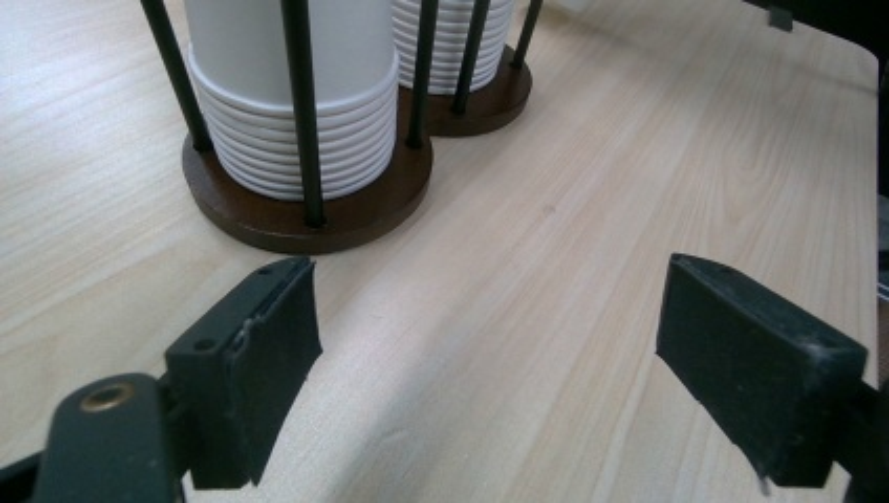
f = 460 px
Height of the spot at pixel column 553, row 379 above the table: 0 mm
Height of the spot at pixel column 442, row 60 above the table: 32 mm
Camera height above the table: 151 mm
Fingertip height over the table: 59 mm
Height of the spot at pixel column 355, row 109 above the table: 51 mm
